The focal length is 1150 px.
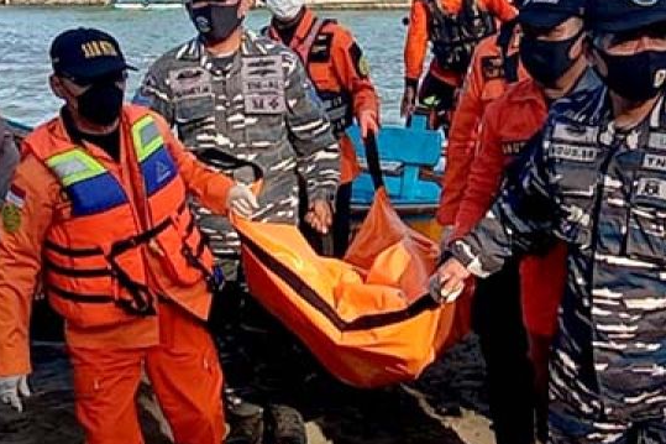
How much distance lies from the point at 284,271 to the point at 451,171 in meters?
0.73

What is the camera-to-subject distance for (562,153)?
306cm

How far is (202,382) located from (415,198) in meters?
3.56

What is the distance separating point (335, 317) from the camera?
13.5 ft

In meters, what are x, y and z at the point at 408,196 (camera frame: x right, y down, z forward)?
(0.46, -0.16, 7.19)

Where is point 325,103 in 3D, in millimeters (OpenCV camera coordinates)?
(-42, -625, 6086)

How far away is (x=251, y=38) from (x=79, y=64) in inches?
57.5

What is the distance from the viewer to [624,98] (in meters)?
2.92

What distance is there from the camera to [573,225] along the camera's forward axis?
9.99ft

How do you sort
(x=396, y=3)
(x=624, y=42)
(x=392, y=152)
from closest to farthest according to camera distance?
(x=624, y=42), (x=392, y=152), (x=396, y=3)

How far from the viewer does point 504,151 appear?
384 cm

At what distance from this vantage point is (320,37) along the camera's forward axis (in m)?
6.12

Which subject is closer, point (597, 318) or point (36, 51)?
point (597, 318)

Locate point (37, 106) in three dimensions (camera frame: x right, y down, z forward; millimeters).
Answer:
(-5280, -2062, 20220)

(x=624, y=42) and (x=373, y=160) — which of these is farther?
(x=373, y=160)

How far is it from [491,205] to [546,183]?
401 millimetres

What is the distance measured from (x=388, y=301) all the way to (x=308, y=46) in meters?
2.38

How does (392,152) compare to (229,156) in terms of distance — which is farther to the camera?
(392,152)

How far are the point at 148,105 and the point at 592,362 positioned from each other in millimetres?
2361

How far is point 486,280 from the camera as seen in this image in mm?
4219

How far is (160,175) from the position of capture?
3622 millimetres

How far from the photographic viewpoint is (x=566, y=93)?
3.72 m

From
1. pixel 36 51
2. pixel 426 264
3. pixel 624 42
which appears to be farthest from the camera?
pixel 36 51
